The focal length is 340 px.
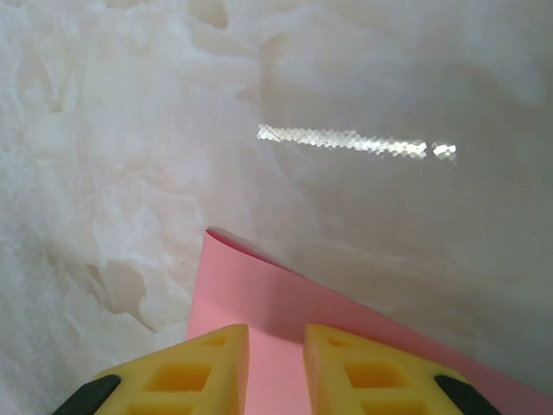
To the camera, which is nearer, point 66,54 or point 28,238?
point 66,54

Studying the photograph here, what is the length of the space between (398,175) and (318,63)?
0.100ft

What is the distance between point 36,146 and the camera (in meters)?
0.149

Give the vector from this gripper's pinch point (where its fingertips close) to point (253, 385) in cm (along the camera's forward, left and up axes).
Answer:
(1.3, 0.8, -1.9)

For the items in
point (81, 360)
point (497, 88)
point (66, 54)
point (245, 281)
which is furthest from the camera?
point (81, 360)

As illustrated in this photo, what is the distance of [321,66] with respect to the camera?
0.075 m

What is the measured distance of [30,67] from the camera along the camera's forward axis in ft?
0.451

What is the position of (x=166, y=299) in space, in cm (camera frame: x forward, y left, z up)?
(12.3, 4.0, -3.2)

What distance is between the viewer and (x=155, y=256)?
121 millimetres

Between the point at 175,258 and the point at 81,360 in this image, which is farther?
the point at 81,360

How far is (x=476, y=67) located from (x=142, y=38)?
0.298ft

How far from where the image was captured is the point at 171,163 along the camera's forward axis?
107mm

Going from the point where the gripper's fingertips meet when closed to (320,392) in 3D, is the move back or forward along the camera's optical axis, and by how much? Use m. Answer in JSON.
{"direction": "back", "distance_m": 0.025}

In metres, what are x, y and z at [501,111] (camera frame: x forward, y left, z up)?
(0.060, -0.040, 0.018)

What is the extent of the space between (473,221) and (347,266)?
0.029 meters

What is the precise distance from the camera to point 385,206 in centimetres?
7.5

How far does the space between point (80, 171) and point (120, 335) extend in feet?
0.234

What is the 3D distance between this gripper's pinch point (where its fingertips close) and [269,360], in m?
0.011

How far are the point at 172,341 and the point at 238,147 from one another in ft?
0.263

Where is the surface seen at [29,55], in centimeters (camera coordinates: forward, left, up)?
(13.6, 10.0, 6.3)

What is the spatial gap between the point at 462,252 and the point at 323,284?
0.033 m

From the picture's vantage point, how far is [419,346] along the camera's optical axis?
0.077 meters

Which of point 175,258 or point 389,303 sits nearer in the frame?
point 389,303

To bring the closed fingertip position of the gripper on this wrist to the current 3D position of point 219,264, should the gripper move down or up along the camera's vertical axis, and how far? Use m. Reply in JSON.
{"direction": "up", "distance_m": 0.019}

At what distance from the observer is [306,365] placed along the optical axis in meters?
0.094

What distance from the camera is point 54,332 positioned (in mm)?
182

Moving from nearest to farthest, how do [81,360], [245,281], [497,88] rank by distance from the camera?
1. [497,88]
2. [245,281]
3. [81,360]
